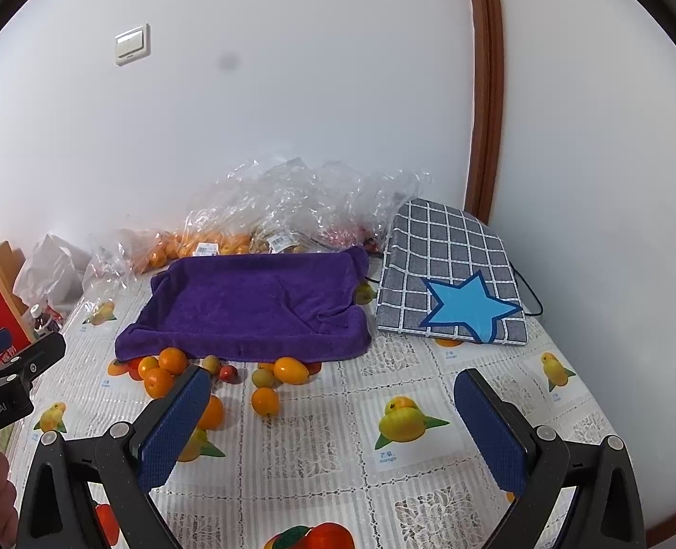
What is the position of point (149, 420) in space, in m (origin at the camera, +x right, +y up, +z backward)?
(-0.056, -0.043, -0.065)

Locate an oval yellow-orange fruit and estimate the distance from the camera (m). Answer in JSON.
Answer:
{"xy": [292, 370], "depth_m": 0.325}

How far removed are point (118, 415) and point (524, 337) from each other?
574 millimetres

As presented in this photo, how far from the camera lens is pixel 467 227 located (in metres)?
0.55

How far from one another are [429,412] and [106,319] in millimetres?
554

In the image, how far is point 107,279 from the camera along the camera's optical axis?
1.475 ft

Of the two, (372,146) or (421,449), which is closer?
(421,449)

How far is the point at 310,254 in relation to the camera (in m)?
0.52

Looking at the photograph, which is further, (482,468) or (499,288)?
(499,288)

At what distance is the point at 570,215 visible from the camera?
0.41m

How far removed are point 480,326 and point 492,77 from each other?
57.8 centimetres

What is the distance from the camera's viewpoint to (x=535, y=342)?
37.3 cm

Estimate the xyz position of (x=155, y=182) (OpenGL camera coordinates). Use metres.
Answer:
(-0.428, 0.223, -0.564)

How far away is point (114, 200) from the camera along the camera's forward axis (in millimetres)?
558

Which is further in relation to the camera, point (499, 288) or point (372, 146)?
point (372, 146)

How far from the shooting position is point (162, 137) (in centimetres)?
51.6

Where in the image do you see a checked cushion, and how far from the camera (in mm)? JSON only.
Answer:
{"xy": [449, 277], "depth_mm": 470}

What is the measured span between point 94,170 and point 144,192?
6.81 inches

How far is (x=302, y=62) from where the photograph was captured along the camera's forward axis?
19.32 inches
